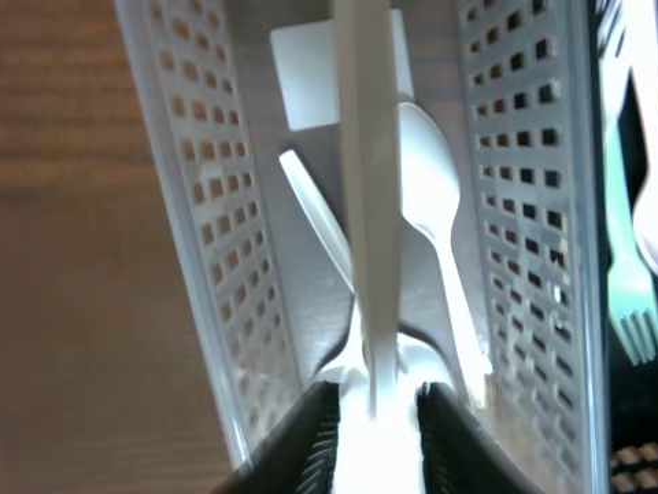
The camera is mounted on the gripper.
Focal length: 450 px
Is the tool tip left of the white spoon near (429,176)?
yes
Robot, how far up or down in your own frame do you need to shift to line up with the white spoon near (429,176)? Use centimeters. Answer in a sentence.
Jog 1.1 cm up.
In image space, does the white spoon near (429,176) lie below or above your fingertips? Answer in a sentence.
In the photo, the white spoon near (429,176) is above the fingertips.
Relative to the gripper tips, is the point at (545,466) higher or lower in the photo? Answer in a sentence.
In the photo, the point at (545,466) appears lower than the gripper tips.
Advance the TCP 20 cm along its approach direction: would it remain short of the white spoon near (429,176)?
no
